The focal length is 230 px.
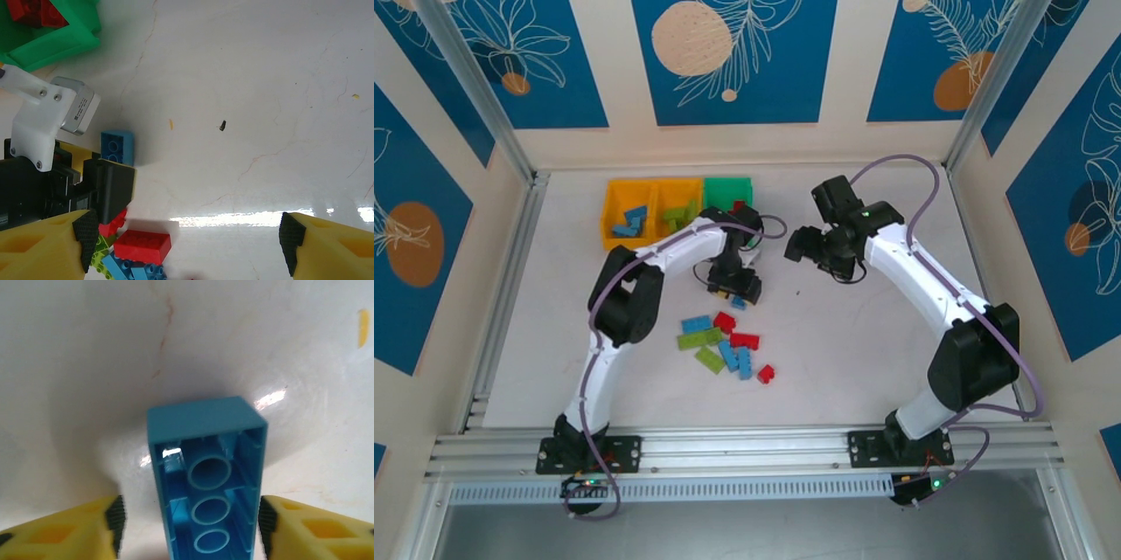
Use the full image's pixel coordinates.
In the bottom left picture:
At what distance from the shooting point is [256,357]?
77 mm

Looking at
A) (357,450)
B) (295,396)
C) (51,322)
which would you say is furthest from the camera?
(357,450)

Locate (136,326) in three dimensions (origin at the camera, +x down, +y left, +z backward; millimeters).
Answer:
(-27, 15, -67)

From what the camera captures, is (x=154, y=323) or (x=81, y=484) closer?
(x=154, y=323)

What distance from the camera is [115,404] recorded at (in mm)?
76

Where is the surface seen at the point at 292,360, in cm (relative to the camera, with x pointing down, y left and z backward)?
(-2.0, -3.6, -8.0)

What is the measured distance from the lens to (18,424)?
0.242 ft

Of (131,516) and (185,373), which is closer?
(185,373)

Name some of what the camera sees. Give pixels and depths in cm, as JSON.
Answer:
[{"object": "lone blue brick", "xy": [204, 474], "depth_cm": 7.3}]

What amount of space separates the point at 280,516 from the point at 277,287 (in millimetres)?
70

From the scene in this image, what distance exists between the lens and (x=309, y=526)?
0.228 feet

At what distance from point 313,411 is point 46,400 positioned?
96 mm

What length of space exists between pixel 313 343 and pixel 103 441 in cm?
8.0

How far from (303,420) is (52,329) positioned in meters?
0.092

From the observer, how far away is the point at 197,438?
7.0cm

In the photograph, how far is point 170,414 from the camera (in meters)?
0.072

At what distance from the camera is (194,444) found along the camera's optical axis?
0.069m

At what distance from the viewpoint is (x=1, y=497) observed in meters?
0.085
